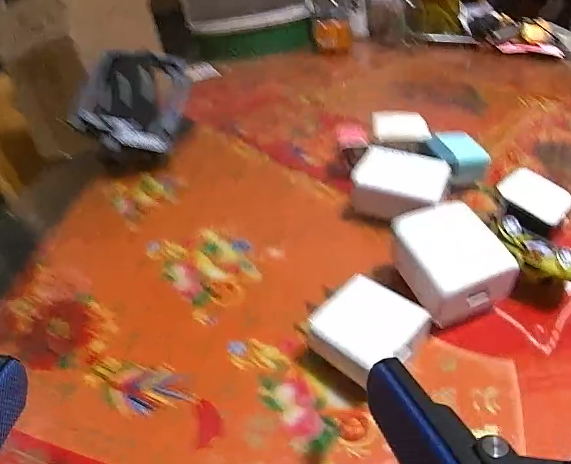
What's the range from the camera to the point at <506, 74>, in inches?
about 21 inches

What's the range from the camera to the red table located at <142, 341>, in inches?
about 8 inches

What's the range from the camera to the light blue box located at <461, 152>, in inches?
about 11 inches

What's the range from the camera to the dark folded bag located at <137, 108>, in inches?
about 15 inches

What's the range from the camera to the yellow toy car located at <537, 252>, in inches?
about 8 inches

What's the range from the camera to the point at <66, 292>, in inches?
about 10 inches

